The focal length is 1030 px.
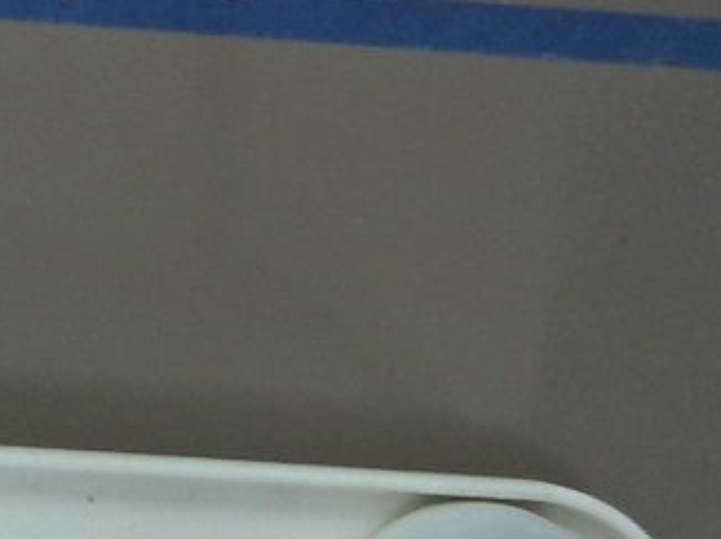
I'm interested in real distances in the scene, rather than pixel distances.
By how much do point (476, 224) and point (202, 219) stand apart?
2.11 inches

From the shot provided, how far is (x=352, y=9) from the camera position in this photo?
19.9 cm

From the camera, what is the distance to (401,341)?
0.204m

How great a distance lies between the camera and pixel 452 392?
0.206m

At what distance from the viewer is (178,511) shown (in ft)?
0.652

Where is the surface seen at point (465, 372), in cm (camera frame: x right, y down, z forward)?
(2.1, 2.0, 20.6)

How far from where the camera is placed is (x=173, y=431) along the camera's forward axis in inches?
7.88

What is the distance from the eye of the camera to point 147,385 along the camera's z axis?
0.199 meters

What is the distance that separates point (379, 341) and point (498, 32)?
64 mm

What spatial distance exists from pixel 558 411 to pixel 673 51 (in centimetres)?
7.4

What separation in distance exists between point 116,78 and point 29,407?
0.218 ft

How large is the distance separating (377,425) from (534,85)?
73 mm

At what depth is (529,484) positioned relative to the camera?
20.0cm

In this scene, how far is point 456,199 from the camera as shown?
0.204 meters

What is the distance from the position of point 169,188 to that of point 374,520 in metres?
0.076

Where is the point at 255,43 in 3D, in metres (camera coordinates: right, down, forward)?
(-0.020, -0.044, 0.197)

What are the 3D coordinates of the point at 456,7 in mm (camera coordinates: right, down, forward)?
(18, -51, 202)

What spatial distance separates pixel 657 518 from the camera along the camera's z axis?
0.699ft
